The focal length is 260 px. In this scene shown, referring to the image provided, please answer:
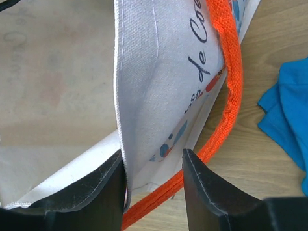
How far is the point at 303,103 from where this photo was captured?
25.0cm

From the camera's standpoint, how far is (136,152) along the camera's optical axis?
13.7cm

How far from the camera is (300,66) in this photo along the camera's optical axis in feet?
0.795

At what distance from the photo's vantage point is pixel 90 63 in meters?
0.340

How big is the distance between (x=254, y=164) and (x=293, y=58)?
4.95 inches

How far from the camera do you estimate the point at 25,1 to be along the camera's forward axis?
267 mm

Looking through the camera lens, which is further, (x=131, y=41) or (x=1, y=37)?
(x=1, y=37)

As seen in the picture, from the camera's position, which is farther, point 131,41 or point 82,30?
point 82,30

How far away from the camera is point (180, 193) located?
1.105 ft

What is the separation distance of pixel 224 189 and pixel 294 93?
0.208 meters

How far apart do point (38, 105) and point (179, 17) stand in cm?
23.7

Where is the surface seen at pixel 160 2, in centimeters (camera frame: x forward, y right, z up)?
(11.9, 0.3, 5.2)

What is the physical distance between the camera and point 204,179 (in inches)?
3.77

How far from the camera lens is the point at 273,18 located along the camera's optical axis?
0.956 feet

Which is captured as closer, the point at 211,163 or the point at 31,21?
the point at 31,21

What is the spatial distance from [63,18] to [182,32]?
0.215m

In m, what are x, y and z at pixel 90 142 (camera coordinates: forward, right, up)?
(0.370, -0.092, -0.038)

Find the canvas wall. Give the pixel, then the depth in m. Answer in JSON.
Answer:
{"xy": [163, 62], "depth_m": 0.125}
